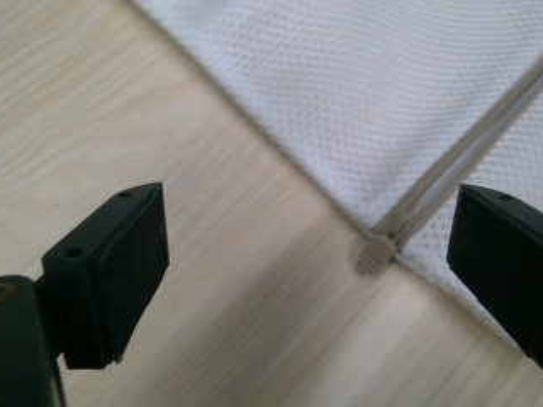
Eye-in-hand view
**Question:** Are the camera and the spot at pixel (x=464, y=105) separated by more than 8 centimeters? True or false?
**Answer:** true

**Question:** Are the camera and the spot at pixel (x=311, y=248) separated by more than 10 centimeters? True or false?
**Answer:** true

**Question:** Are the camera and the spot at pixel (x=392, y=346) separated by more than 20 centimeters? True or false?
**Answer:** false

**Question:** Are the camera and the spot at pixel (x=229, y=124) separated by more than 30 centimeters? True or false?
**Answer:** false

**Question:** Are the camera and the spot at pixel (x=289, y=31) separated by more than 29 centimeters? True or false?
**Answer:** false

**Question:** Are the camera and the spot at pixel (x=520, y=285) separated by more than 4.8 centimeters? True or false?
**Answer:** true

